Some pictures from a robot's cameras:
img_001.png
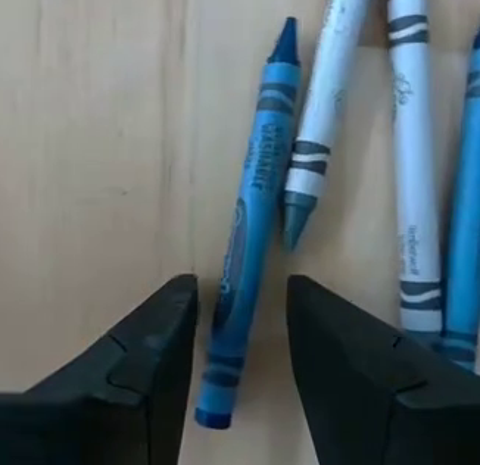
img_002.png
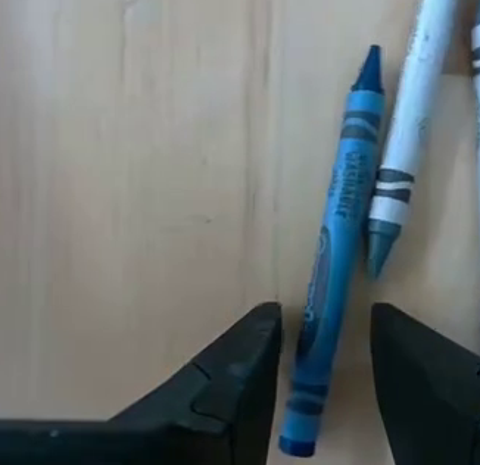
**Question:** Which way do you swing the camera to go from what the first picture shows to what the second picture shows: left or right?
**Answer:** left

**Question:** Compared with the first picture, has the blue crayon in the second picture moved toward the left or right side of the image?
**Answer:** right

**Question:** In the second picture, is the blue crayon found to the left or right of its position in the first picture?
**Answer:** right

